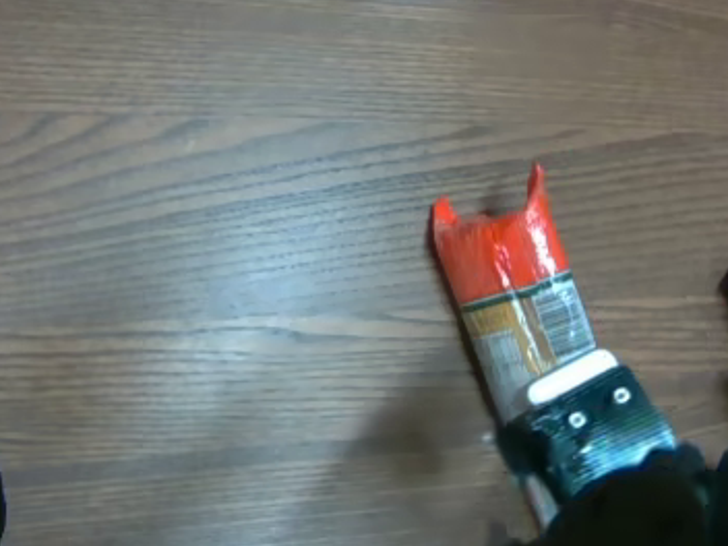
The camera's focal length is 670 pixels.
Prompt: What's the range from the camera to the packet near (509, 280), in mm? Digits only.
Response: 381

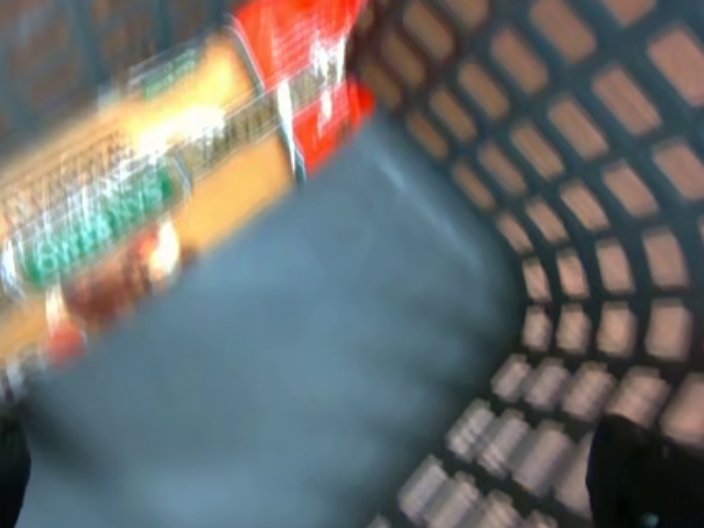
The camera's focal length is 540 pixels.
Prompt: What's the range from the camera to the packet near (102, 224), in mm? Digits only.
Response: 203

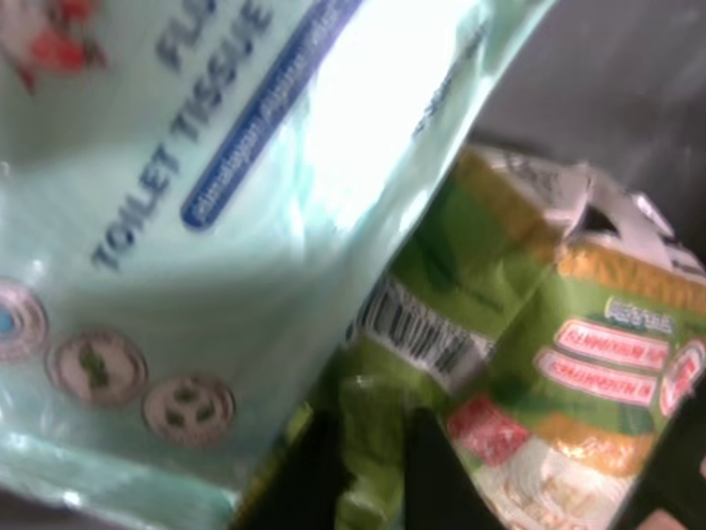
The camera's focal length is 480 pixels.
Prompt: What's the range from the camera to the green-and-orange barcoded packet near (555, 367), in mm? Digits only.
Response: 74

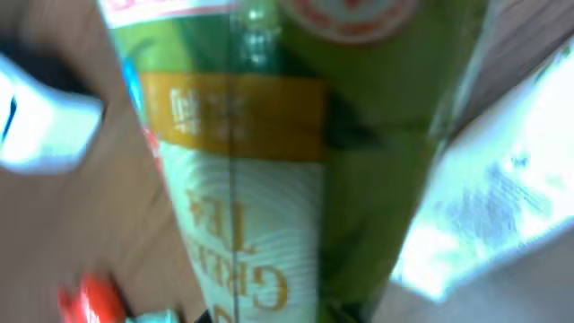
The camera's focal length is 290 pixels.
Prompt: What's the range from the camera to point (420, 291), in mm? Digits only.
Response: 215

